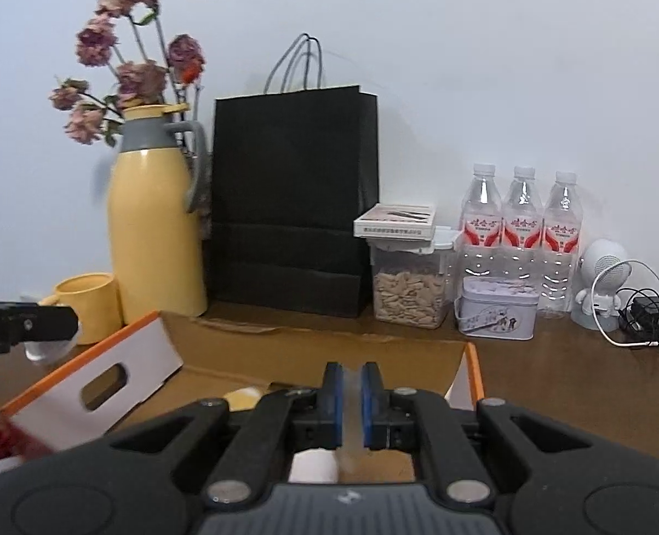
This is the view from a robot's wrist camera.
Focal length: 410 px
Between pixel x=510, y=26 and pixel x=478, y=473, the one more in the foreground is pixel x=478, y=473.
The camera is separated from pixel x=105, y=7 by 47.4 cm.
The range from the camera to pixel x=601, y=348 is 45.1 cm.
